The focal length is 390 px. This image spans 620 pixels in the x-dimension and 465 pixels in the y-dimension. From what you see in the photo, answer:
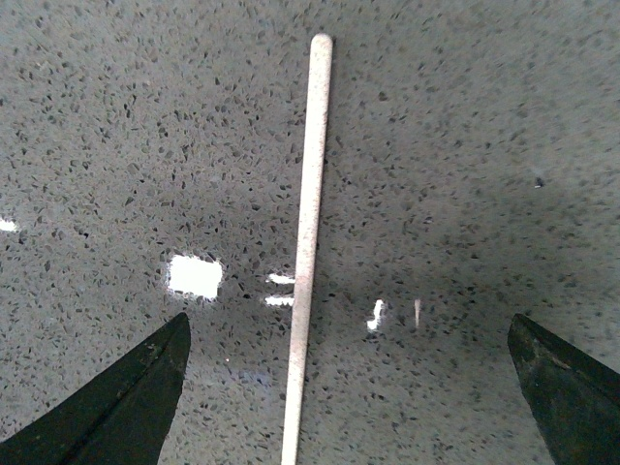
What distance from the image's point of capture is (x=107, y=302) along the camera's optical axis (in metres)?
0.15

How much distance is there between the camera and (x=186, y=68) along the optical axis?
0.14 meters

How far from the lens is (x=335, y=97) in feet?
0.44

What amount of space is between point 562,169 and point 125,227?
158 millimetres

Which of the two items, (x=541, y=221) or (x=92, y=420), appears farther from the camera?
(x=541, y=221)

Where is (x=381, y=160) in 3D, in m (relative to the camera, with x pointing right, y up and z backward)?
(0.025, 0.027, -0.136)

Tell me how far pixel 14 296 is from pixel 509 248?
0.19 m

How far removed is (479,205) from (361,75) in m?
0.06

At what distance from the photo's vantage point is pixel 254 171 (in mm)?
139

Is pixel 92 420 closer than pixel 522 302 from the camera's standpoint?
Yes

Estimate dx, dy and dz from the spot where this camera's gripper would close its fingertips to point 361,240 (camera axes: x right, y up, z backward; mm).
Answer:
(11, 21, -39)

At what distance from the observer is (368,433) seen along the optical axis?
0.15 metres

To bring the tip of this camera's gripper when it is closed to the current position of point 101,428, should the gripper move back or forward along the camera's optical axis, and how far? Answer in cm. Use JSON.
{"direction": "back", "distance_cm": 3.7}

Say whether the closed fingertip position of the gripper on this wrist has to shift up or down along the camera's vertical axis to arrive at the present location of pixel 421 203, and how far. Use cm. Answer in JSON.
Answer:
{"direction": "up", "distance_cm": 3.4}

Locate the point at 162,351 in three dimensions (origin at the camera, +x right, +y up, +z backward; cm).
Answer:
(-3.1, -2.4, -8.1)

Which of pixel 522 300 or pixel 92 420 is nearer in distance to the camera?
pixel 92 420

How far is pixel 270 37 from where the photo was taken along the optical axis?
0.436 feet

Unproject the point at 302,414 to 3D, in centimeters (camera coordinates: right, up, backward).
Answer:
(-0.3, -6.9, -15.0)

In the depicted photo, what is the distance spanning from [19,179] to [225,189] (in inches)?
3.15

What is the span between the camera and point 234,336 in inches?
5.81

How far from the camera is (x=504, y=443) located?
0.15 metres

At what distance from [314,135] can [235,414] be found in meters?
0.11

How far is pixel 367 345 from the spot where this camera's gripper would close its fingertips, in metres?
0.05

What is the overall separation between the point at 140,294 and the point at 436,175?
11.8cm

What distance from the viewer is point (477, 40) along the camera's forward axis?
0.421 feet
